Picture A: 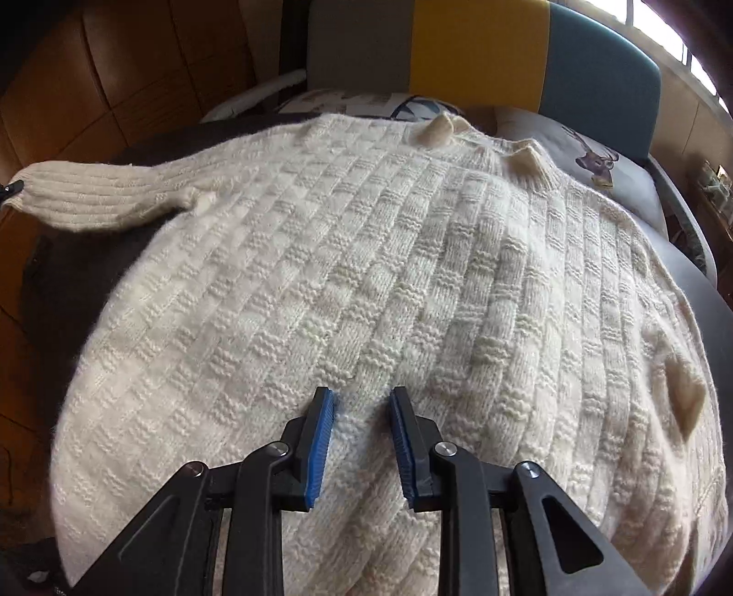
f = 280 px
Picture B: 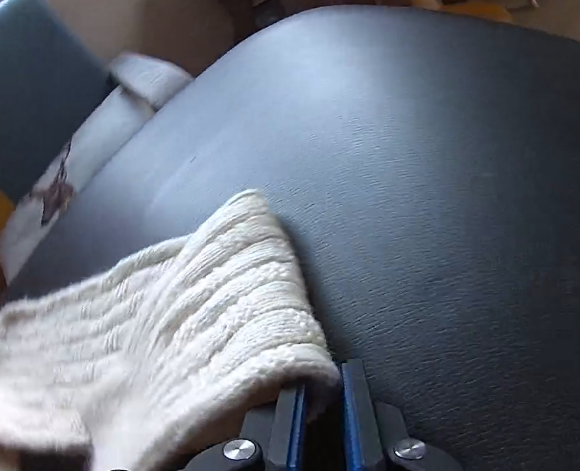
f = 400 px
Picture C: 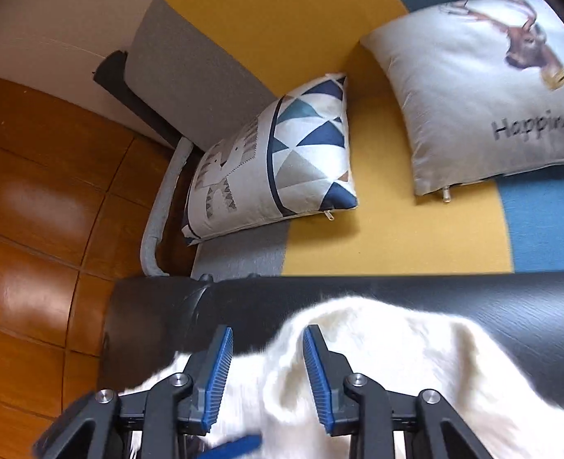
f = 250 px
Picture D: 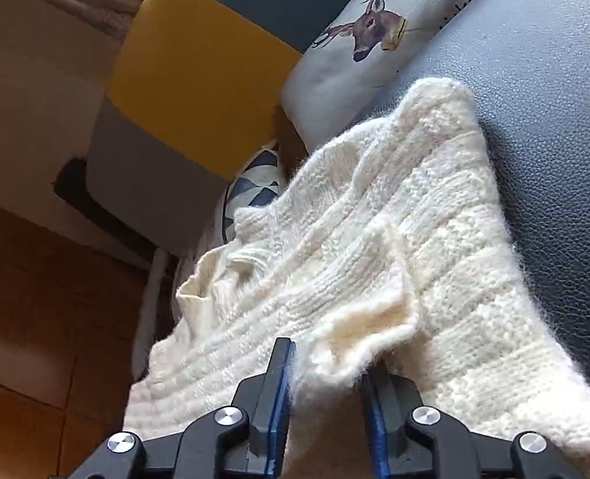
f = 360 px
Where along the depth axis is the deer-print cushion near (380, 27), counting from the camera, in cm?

44.4

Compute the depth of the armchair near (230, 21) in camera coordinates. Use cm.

63.3

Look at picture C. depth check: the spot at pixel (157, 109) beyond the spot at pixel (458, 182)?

yes

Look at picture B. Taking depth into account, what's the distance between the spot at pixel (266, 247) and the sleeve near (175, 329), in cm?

5.0

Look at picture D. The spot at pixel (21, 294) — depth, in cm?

114.2

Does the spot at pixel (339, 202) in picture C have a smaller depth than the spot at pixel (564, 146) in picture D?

no

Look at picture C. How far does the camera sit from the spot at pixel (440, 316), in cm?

9.3

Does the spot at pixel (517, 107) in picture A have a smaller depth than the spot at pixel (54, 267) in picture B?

no

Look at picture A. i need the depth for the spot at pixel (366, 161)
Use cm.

21.5

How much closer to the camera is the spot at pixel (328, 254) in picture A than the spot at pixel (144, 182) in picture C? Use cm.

99.6

